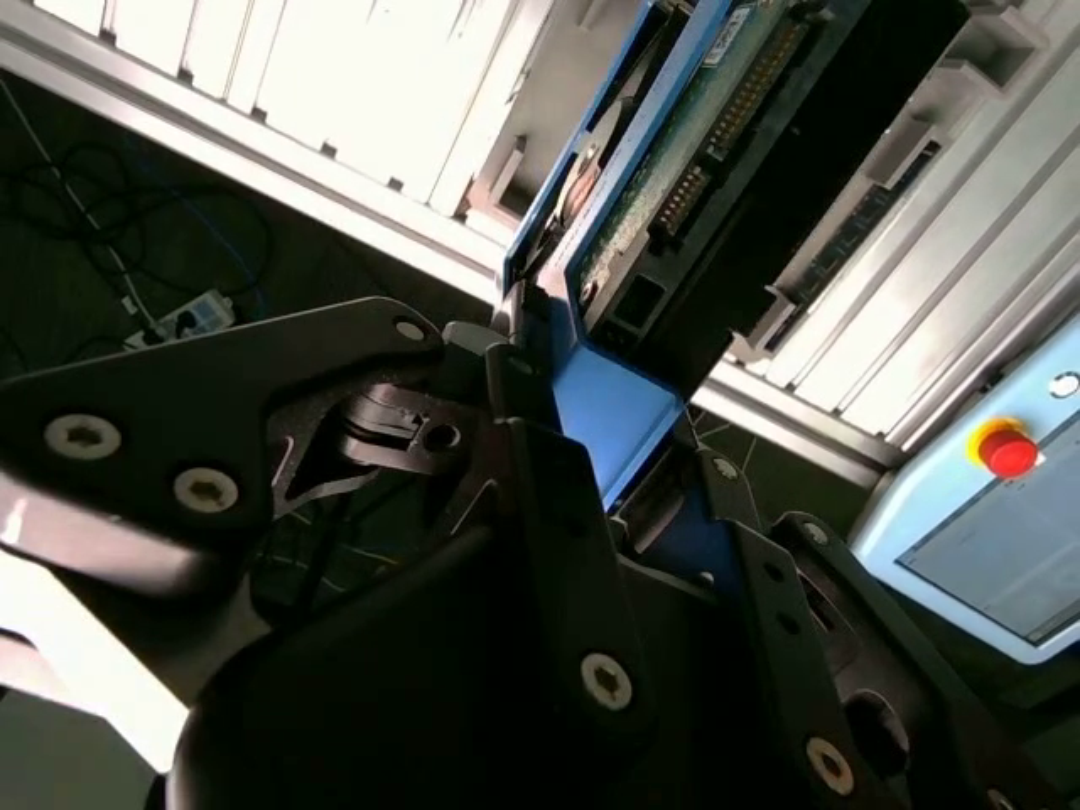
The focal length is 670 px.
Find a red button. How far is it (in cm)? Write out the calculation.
Position in the image: (1006, 451)
Edge pixels: (990, 470), (1025, 436)
Size in the image = sqrt((1025 - 990)^2 + (470 - 436)^2) = 49 px
Actual size: about 2.8 cm
Distance from the camera = focal length * actual size / size in the image = 670 * 2.8 / 49 = 38.3 cm
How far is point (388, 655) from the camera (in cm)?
6.5
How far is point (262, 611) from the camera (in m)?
0.07
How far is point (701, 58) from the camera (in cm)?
13.6
